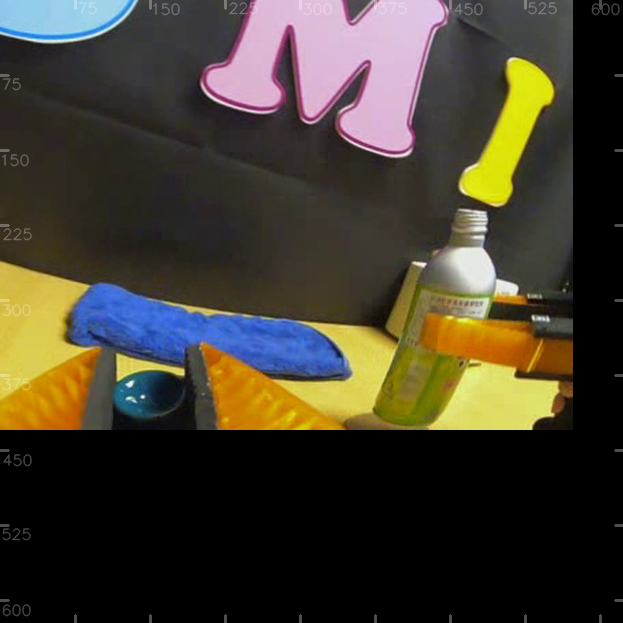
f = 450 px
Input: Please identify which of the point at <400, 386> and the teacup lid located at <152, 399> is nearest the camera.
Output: the teacup lid located at <152, 399>
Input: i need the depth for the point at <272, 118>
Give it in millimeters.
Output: about 632 millimetres
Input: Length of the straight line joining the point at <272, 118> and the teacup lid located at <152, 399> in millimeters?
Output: about 555 millimetres
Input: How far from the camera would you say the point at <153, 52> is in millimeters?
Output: about 542 millimetres
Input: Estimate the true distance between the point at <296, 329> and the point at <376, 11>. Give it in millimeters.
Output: about 573 millimetres
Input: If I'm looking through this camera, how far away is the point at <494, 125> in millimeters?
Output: about 797 millimetres
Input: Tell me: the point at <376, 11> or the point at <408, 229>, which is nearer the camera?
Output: the point at <376, 11>
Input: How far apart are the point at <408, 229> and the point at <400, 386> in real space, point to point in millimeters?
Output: about 504 millimetres
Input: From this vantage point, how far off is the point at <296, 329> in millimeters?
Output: about 630 millimetres
